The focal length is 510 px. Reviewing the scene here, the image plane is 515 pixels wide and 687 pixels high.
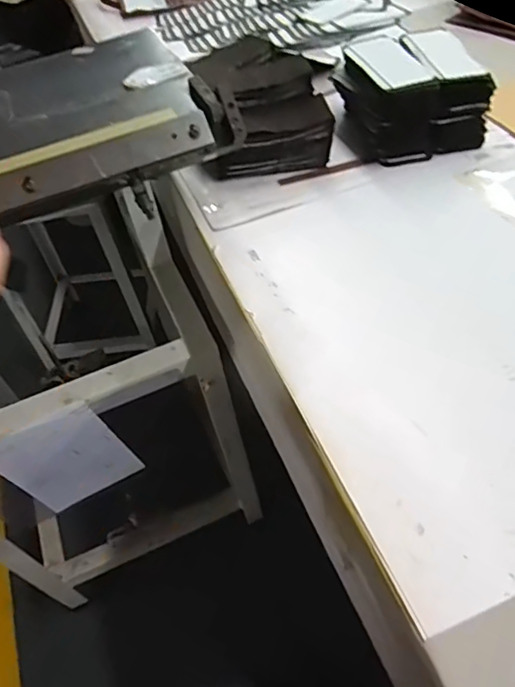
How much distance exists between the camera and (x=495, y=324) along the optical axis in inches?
20.42

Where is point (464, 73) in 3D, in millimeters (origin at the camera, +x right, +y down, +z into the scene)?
(259, -337, 643)

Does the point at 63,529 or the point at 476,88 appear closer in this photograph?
the point at 476,88

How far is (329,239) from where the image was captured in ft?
2.004

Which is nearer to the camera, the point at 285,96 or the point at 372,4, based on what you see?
the point at 285,96

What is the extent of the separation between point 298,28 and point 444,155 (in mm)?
464

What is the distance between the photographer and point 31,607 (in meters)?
1.051

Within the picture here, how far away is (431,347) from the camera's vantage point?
510 millimetres

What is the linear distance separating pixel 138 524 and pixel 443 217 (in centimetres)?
78.2

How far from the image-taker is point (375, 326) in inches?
21.02

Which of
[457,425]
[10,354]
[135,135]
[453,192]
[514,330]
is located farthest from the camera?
[10,354]

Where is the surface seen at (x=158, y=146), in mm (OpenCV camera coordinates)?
(-108, -214, 559)

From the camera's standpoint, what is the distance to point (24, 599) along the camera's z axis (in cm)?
104.6

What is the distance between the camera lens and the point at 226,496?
1.035m

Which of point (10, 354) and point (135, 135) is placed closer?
point (135, 135)

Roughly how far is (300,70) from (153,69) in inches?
7.51

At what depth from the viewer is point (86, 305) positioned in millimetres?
1558

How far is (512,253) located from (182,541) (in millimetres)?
984

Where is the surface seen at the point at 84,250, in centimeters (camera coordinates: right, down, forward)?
(-57.3, -30.6, 170.1)

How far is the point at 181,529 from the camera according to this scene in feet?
3.355

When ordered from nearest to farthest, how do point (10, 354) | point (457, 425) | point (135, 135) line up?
1. point (457, 425)
2. point (135, 135)
3. point (10, 354)

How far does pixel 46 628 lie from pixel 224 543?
1.361ft

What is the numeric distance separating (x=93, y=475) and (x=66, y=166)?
427mm
